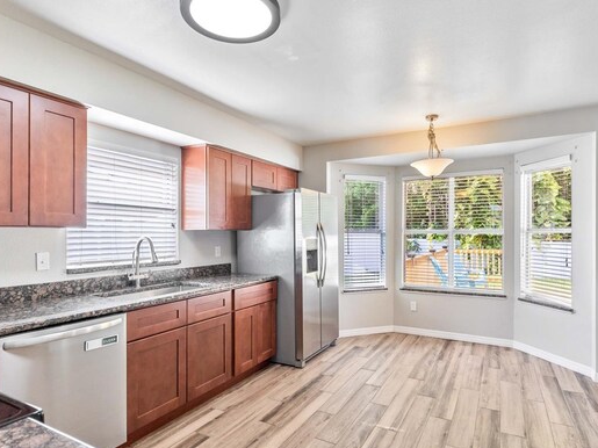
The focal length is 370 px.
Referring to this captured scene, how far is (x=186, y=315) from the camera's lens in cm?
279

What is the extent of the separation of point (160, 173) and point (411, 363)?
3.09 metres

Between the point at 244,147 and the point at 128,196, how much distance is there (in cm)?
123

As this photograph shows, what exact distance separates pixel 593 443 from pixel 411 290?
2616 mm

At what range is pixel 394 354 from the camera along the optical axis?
4.02m

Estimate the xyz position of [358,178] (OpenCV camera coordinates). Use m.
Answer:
(0.79, -0.61, 4.85)

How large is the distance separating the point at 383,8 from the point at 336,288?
10.2 ft

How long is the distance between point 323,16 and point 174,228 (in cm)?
229

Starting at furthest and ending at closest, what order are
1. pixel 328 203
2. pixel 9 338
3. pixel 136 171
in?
pixel 328 203, pixel 136 171, pixel 9 338

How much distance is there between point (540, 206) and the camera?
386cm

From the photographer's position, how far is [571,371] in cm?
338

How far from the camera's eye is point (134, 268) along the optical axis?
3099 mm

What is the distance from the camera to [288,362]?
3.77 metres

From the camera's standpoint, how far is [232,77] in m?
2.80

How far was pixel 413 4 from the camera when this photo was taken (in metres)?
1.86

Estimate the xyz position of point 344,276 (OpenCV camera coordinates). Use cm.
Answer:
(60, 69, 478)

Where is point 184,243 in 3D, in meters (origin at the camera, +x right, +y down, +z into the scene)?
(-1.09, 0.18, 3.58)

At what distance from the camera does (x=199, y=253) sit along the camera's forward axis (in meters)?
3.72

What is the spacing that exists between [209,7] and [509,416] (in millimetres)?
3285

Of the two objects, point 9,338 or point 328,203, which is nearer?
point 9,338

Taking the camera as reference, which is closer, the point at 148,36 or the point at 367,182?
the point at 148,36

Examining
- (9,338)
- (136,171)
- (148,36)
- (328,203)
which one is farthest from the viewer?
(328,203)

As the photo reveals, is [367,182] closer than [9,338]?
No
